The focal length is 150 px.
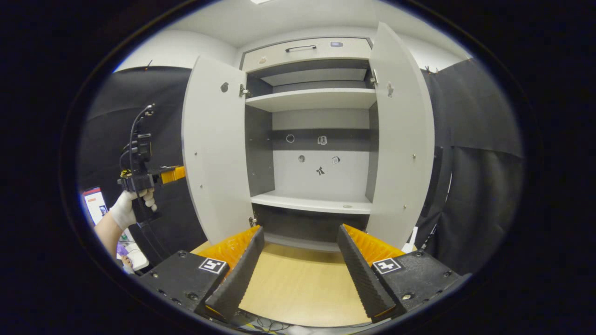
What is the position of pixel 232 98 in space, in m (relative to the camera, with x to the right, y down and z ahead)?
(-0.233, -0.287, 0.426)

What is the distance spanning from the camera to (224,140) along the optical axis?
0.434 m

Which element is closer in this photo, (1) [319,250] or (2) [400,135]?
(2) [400,135]

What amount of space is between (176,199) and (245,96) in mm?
1024

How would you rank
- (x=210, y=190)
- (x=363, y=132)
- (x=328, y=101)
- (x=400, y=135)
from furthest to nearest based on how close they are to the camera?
(x=363, y=132)
(x=328, y=101)
(x=210, y=190)
(x=400, y=135)

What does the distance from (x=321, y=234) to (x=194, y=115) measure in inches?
30.42

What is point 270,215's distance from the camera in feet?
2.516

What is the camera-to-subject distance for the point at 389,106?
0.929ft

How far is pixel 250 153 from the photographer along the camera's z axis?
617 millimetres

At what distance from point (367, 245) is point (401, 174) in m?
0.225

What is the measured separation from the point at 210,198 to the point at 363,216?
0.616 metres

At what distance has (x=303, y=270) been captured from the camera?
59.5 centimetres

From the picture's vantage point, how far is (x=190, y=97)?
26.7 cm

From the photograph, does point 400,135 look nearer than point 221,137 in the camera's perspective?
Yes

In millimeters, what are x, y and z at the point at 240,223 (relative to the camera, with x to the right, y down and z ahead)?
(-238, 245, 545)

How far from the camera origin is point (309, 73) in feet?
1.756

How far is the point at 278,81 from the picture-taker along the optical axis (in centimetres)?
63.4

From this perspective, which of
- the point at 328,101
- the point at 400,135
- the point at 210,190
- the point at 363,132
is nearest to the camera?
the point at 400,135

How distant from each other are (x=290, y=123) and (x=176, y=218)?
1213 mm

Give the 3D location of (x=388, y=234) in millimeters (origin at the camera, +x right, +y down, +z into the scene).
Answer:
(209, 170, 276)

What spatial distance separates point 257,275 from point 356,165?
0.826 m

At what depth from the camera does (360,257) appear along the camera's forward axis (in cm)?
8.2

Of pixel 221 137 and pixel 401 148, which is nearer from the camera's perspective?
pixel 401 148
